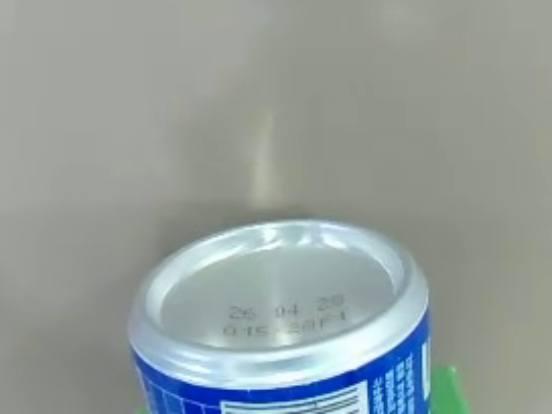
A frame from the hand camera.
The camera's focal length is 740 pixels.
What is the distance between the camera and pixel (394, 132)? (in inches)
Depth: 5.7 in.

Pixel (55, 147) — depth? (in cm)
Depth: 13.9 cm.

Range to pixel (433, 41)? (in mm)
About 138 mm.

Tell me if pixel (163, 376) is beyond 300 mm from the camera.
Nope.

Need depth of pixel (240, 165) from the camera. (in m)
The camera is 0.144 m from pixel (240, 165).

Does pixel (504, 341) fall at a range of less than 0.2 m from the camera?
Yep.

